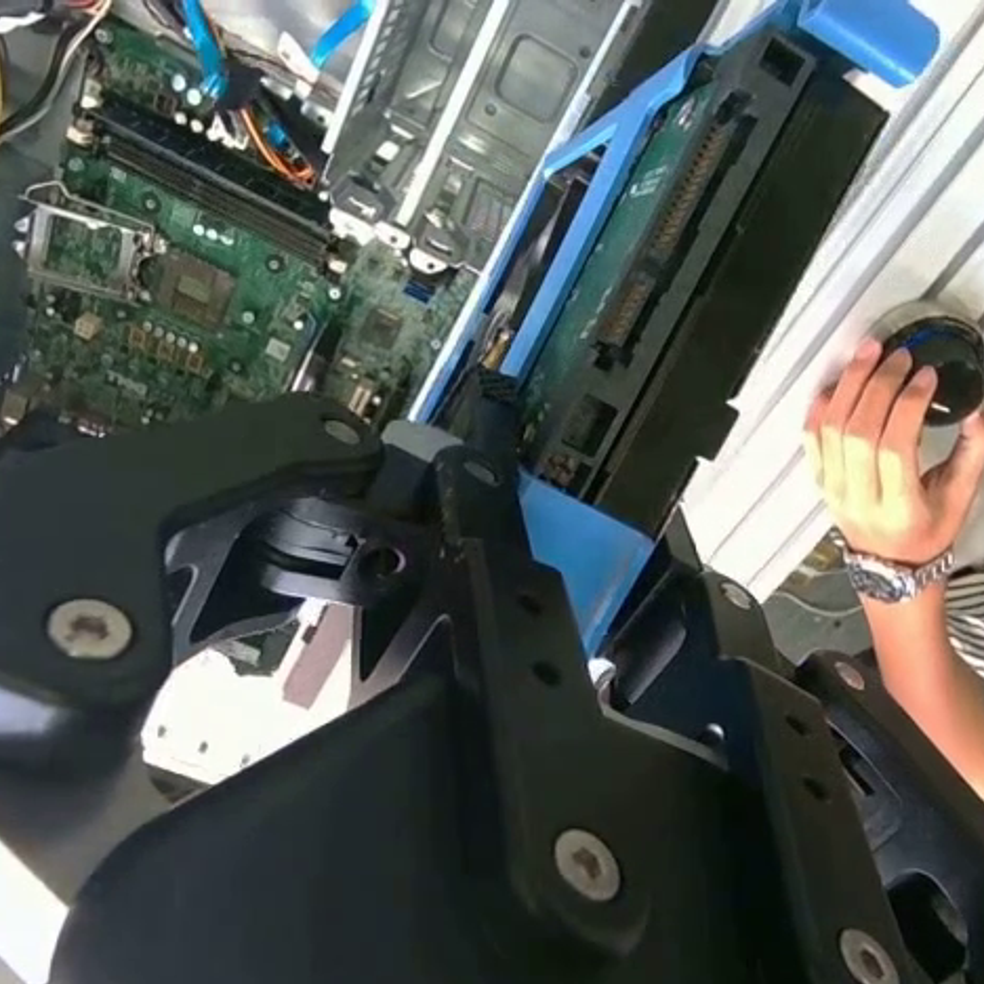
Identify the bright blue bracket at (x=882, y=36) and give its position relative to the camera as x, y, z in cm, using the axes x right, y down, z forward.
(5.2, -6.4, 11.4)
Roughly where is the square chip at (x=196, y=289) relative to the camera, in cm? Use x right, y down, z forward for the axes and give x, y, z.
(-18.5, -12.7, 49.7)
